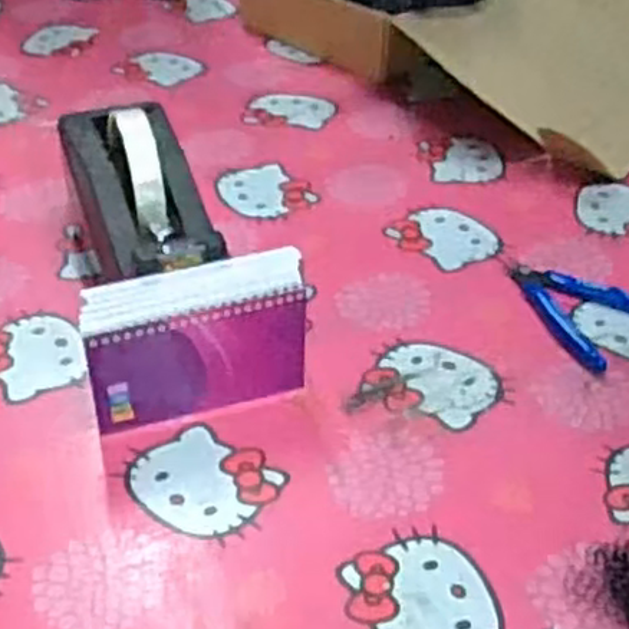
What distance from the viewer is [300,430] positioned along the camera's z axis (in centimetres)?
57.7

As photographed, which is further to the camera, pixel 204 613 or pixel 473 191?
pixel 473 191

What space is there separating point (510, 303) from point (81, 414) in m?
0.304

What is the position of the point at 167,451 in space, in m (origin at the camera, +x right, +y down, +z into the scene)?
(-0.087, 0.081, 0.562)

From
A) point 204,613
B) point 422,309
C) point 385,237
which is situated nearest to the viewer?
point 204,613

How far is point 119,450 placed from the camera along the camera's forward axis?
0.561 meters

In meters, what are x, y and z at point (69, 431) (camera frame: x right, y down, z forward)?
(-0.147, 0.070, 0.572)

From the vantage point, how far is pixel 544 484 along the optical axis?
0.551 meters

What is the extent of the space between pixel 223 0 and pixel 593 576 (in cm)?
82.4

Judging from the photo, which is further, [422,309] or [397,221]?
[397,221]

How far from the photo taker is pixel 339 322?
65.8 centimetres

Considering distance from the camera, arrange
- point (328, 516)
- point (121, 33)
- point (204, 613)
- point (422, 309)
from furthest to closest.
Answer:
point (121, 33)
point (422, 309)
point (328, 516)
point (204, 613)

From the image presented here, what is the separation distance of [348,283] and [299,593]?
263mm

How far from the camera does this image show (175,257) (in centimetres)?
56.6

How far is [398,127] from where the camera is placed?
881mm

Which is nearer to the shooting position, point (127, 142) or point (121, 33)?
point (127, 142)

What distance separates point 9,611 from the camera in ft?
1.561

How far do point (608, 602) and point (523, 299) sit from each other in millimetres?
253

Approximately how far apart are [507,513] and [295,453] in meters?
0.127

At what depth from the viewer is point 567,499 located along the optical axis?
21.34 inches

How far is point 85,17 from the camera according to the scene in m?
1.066

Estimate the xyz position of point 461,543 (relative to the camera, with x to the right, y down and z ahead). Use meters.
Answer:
(0.080, 0.125, 0.518)

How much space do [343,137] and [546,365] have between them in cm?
32.8
